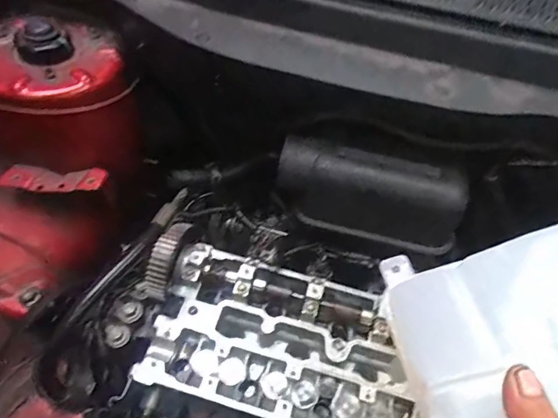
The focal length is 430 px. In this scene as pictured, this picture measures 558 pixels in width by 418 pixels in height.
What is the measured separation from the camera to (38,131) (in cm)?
56.7

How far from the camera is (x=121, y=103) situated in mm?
577

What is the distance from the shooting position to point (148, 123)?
0.590 meters

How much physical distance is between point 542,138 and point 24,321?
0.708 meters

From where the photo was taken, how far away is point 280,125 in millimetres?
580

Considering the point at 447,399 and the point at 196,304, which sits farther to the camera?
the point at 196,304

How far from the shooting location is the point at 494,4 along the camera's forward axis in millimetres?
455

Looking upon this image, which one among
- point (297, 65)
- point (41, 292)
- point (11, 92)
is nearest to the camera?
point (297, 65)

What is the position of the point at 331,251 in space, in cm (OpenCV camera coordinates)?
(7.5, 6.0, 61.5)

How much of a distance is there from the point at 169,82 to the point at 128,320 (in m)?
0.340

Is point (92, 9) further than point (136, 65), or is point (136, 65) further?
point (92, 9)

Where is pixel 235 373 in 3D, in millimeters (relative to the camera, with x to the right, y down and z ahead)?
(-55, 207, 544)

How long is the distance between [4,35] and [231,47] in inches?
13.01

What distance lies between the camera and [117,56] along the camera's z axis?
58.5 centimetres

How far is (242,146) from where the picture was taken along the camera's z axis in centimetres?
61.8

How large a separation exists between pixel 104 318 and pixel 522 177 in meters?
0.638

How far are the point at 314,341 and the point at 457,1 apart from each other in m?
0.444

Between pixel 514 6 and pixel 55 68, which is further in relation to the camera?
pixel 55 68

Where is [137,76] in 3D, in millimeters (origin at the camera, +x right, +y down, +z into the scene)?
(-188, -176, 573)

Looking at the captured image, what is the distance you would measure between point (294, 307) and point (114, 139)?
0.341 meters

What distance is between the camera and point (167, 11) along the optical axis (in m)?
0.513

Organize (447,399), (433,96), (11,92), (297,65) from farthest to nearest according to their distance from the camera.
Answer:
(11,92) → (297,65) → (433,96) → (447,399)

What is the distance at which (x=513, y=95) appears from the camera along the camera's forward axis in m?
0.448
